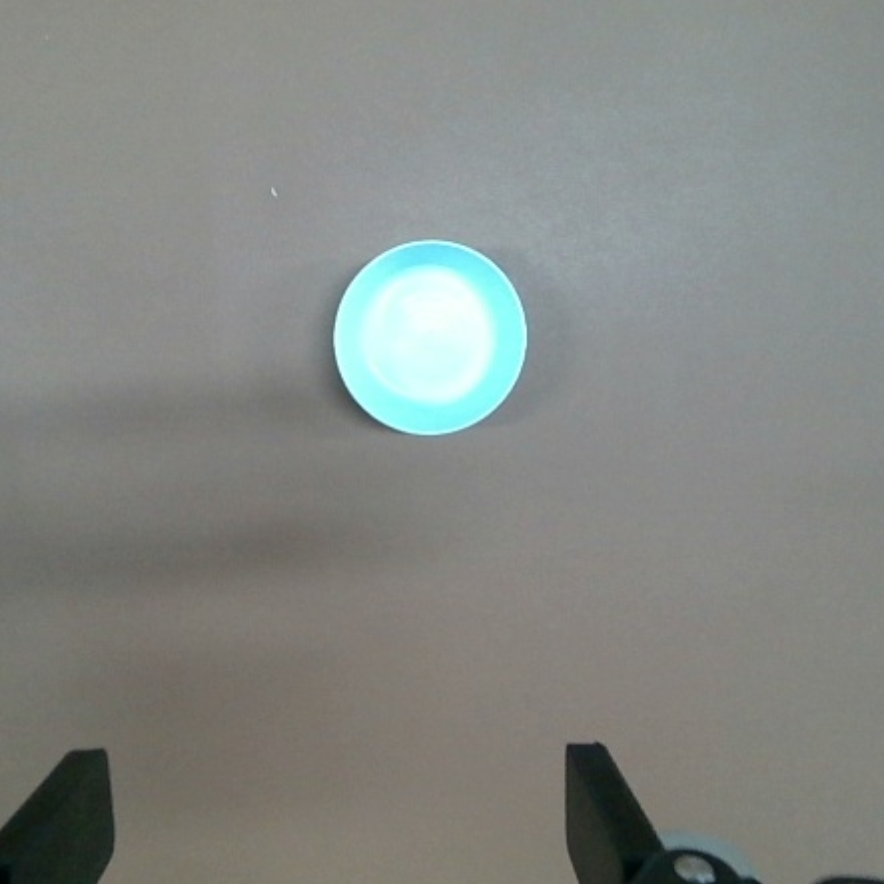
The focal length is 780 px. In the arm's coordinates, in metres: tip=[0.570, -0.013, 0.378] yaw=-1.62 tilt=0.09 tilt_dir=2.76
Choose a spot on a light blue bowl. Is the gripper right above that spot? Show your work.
Light blue bowl: pixel (432, 326)
Spot straight below the gripper: (385, 452)
Offset right in the picture: about 0.032 m
Offset up in the picture: about 0.086 m
Picture right, in the arm's axes = (cos(yaw), sin(yaw)) = (cos(-1.62), sin(-1.62)) = (-0.049, -0.999)
Picture up, in the arm's axes = (-sin(yaw), cos(yaw)) = (0.999, -0.049)
Move = offset right * picture right + offset up * picture up = 0.032 * (-0.049, -0.999) + 0.086 * (0.999, -0.049) = (0.084, -0.036) m
Goal = tip + move = (0.570, -0.013) + (0.084, -0.036) = (0.654, -0.049) m
Distance to move = sqrt(0.084^2 + (-0.036)^2) = 0.091 m
Lined up (within 0.02 m)? 0.091 >= 0.02, so no
